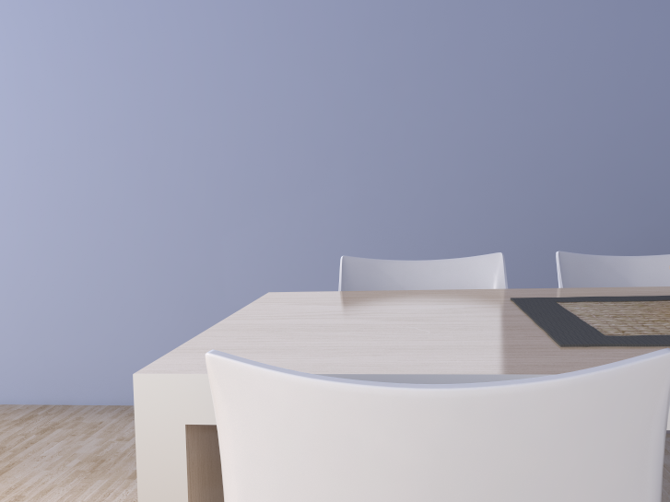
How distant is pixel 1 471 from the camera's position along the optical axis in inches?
115

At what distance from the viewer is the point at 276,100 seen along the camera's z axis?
12.3 ft

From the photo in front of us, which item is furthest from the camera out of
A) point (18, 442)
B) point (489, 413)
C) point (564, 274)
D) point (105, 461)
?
point (18, 442)

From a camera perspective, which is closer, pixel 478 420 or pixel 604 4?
pixel 478 420

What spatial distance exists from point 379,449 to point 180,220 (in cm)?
319

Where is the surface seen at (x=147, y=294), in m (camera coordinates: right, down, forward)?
(-0.89, 0.21, 3.85)

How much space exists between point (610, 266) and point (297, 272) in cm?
178

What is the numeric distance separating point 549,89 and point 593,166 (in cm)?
38

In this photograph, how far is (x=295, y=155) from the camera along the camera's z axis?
12.3 feet

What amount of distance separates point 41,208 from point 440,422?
3.52m

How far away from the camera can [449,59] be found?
12.0 feet

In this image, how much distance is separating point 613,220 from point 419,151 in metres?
0.89

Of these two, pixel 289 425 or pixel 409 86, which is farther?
pixel 409 86

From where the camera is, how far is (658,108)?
3582 mm

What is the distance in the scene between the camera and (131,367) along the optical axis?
388 cm

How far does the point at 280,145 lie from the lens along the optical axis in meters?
3.75

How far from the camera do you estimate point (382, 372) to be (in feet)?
3.41

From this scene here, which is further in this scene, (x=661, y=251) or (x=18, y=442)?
(x=661, y=251)

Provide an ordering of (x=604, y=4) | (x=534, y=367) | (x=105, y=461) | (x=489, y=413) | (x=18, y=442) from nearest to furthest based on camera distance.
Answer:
(x=489, y=413), (x=534, y=367), (x=105, y=461), (x=18, y=442), (x=604, y=4)

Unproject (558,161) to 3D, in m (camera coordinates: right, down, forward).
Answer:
(0.98, -0.39, 3.63)

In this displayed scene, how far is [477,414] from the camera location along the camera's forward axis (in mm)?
722

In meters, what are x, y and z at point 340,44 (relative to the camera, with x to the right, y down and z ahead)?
(0.02, -0.93, 3.70)

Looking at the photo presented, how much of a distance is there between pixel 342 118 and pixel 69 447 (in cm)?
184
